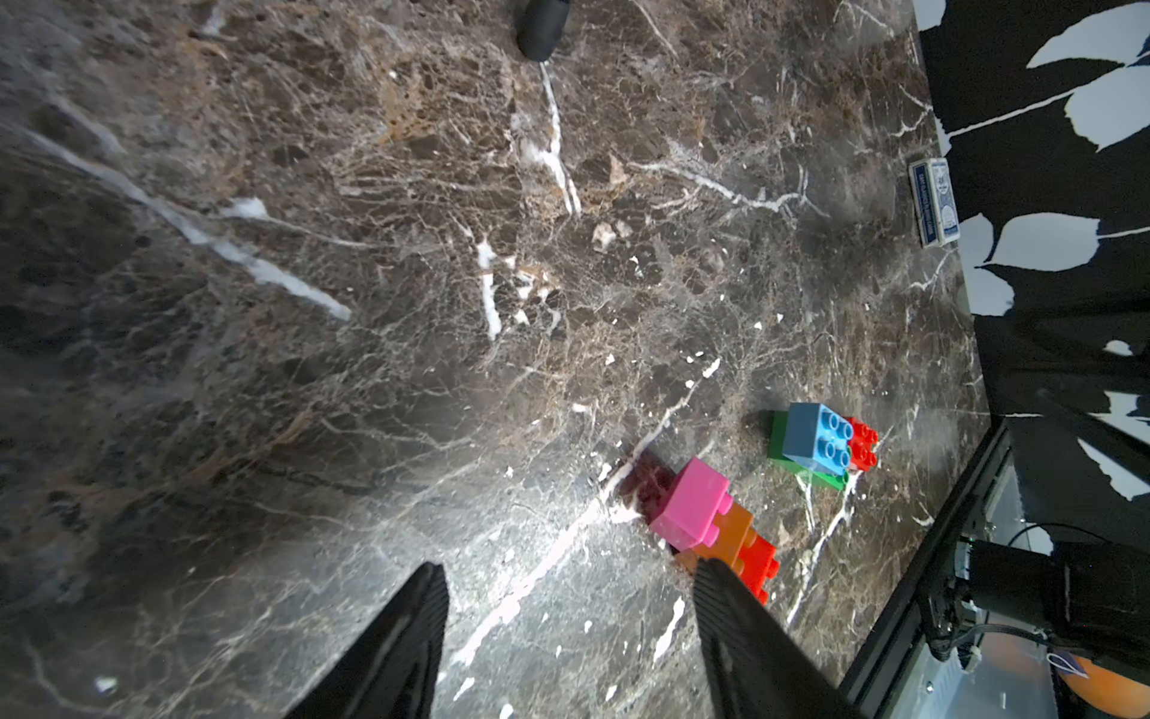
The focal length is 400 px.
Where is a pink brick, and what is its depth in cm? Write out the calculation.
Position in the image: (696, 500)
Edge pixels: (673, 547), (718, 472)
Span in the image = √((718 - 673)² + (547 - 472)²) = 87 px
Actual span ≈ 3.9 cm
Distance = focal length · actual span / span in the image = 400 · 3.9 / 87 = 17.9 cm
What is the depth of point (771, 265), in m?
0.291
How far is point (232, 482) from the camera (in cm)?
12.1
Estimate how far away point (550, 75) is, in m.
0.197
